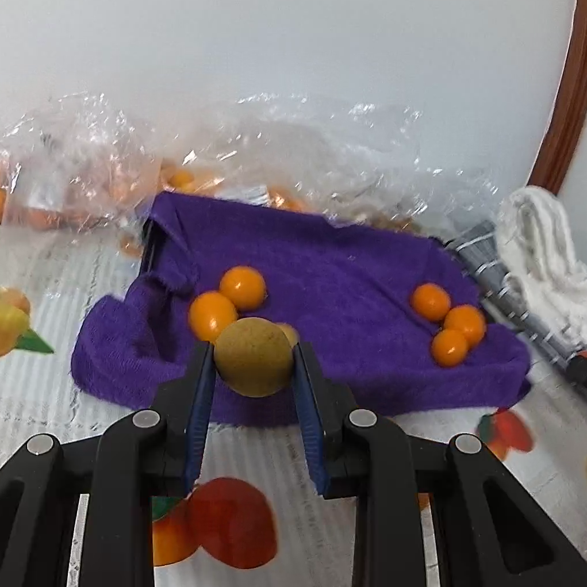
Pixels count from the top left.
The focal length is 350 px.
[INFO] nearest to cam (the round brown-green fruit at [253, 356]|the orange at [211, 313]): the round brown-green fruit
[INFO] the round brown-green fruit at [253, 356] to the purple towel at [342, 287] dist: 23.3 centimetres
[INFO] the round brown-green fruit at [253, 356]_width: 2.5 centimetres
